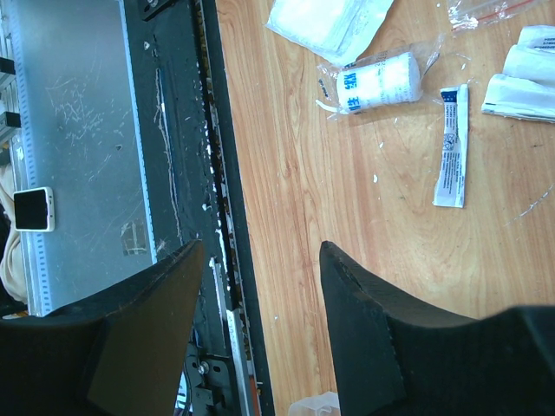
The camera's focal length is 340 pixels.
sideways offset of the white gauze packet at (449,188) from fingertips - right: 12.8 centimetres
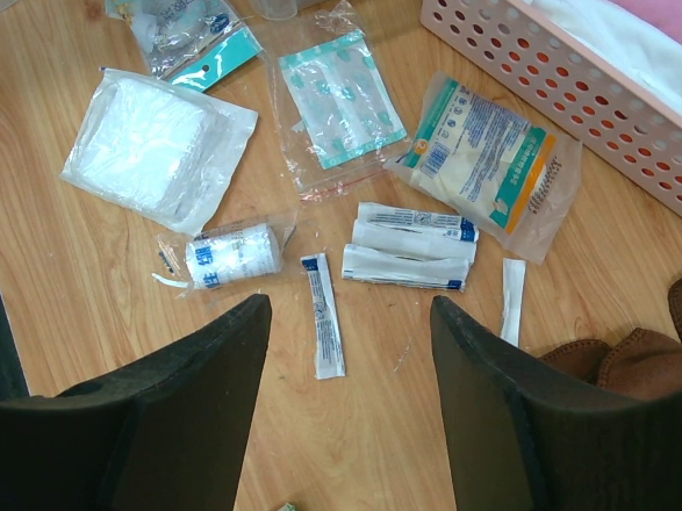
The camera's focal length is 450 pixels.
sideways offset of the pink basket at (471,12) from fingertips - right: 7.1 centimetres
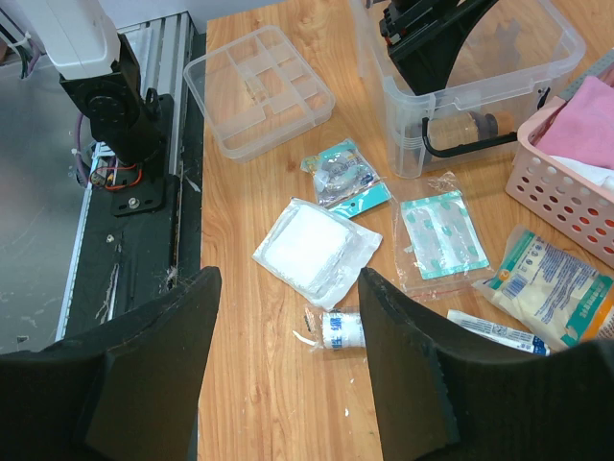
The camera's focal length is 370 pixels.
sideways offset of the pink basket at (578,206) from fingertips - right: 24.2 centimetres
